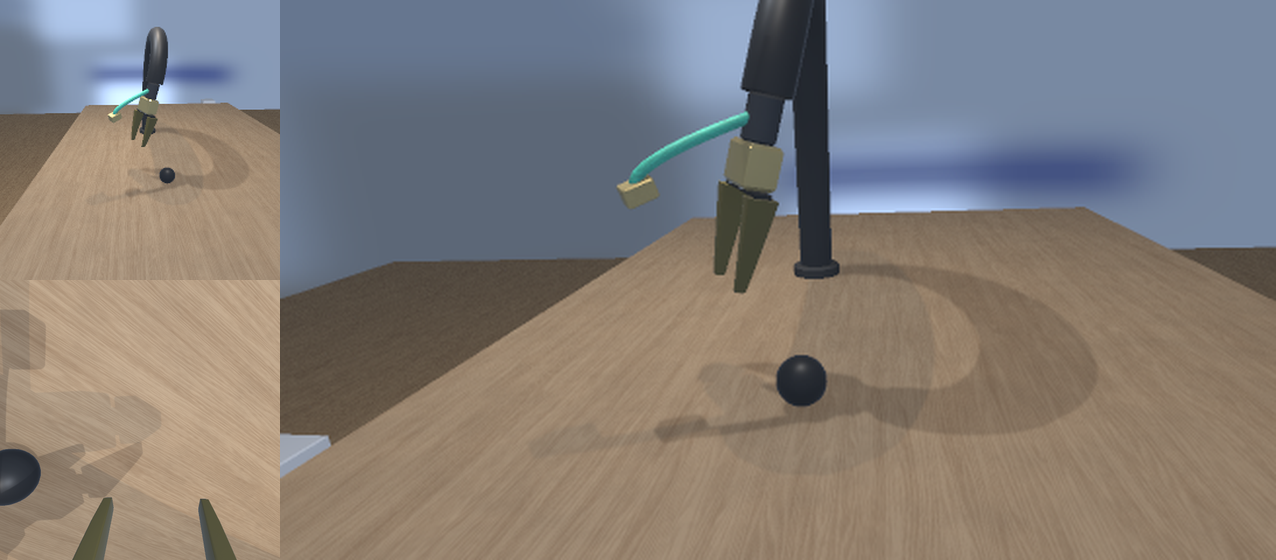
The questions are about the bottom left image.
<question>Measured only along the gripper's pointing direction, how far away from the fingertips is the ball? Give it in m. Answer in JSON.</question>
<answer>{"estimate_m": 0.038}</answer>
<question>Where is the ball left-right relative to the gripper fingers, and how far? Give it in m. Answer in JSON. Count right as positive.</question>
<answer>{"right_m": -0.139}</answer>
